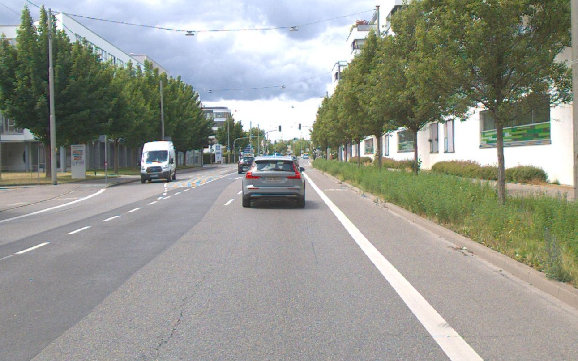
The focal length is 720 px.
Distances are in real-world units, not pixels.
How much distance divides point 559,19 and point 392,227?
5.64 meters

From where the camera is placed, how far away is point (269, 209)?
2079cm

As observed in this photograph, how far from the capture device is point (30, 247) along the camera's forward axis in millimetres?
13170

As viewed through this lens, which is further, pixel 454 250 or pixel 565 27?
pixel 565 27

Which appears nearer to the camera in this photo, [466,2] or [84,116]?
[466,2]

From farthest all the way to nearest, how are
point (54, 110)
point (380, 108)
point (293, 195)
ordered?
1. point (54, 110)
2. point (380, 108)
3. point (293, 195)

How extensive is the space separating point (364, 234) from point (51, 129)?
37.4 meters

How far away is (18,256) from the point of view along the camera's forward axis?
1166cm

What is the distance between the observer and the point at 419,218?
1673cm

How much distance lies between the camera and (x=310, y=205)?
22.5m

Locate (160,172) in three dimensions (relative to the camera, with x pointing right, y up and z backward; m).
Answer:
(-8.75, 0.53, -49.25)

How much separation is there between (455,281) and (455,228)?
212 inches

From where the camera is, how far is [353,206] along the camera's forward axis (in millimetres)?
22303

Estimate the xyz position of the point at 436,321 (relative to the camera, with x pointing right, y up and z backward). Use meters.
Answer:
(1.38, -1.26, -6.79)

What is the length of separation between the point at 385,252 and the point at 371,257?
2.10ft

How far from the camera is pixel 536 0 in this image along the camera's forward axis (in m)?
16.2

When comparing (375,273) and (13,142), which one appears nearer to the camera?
(375,273)

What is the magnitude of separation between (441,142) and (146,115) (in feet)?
93.5

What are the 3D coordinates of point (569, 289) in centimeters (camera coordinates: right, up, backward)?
(302, -112, -778)

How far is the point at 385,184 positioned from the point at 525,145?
1435cm

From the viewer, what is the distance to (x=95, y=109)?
161 ft

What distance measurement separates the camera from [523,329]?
21.1 ft

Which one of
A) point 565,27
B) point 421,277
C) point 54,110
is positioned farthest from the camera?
point 54,110
